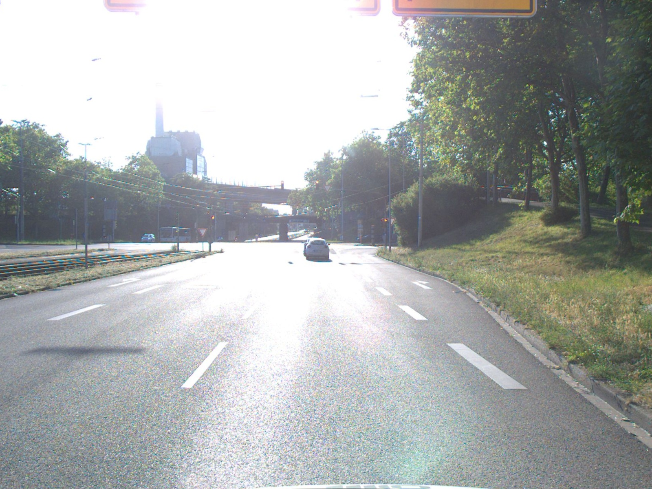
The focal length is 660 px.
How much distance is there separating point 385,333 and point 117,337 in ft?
13.9

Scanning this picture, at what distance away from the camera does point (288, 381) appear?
23.6 ft

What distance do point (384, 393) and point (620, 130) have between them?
10.6 meters

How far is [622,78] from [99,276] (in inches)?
787

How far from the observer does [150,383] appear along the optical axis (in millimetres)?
6956

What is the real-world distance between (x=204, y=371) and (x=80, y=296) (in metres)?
11.4

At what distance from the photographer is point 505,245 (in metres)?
39.1

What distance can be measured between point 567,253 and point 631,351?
21.9 m

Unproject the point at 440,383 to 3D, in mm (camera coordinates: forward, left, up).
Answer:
(7016, -1223, -1417)

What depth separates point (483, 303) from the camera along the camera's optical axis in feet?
53.4

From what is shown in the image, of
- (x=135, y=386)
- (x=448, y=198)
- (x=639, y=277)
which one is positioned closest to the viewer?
(x=135, y=386)

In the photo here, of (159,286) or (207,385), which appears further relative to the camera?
(159,286)

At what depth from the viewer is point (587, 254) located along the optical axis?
26.1 m

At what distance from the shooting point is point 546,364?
819cm

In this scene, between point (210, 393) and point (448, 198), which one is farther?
point (448, 198)

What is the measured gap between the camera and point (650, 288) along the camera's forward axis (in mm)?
13320

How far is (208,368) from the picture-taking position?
782 centimetres

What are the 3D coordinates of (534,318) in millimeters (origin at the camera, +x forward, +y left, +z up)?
(10978, -3514, -1177)

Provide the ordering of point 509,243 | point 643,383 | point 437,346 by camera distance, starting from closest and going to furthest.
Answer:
point 643,383
point 437,346
point 509,243

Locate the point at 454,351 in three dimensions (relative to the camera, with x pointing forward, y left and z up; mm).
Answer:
(9018, -1764, -1405)

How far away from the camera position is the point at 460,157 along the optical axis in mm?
43294

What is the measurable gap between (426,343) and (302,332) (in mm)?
2102

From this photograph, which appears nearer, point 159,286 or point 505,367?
point 505,367
